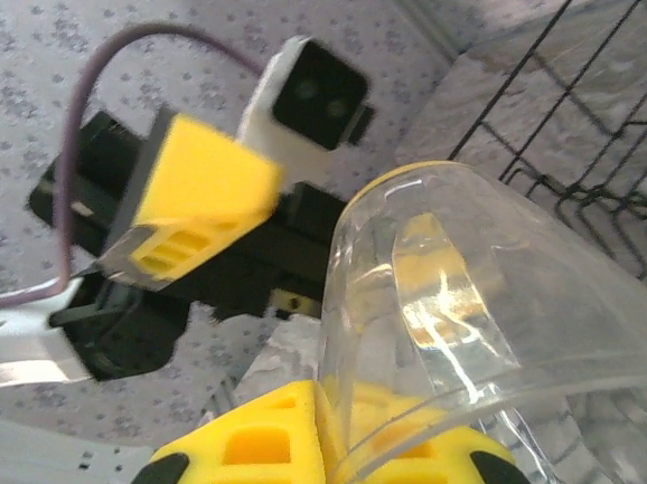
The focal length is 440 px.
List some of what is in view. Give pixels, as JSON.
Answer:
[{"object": "cup", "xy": [489, 306]}]

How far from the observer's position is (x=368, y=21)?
75.9 centimetres

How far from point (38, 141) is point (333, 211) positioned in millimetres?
568

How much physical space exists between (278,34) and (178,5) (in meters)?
0.156

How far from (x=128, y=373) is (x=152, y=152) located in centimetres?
20.9

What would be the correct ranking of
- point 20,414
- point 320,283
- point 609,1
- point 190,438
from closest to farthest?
point 190,438 < point 320,283 < point 609,1 < point 20,414

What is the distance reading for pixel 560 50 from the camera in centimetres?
56.1

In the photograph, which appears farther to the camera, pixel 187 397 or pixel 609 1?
pixel 187 397

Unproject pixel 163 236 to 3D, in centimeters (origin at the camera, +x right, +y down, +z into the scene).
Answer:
(-4.5, -0.2, 12.4)

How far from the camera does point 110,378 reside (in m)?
0.291

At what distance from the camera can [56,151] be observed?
24.05 inches

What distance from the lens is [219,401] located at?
73.7 cm

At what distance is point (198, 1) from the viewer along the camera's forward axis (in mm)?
648

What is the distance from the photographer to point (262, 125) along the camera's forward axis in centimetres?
20.4

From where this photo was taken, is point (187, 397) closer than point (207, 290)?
No

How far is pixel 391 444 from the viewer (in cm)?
6.1

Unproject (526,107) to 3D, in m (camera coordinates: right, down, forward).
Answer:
(0.256, -0.169, 0.546)

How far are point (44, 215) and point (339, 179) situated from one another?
59.0 centimetres
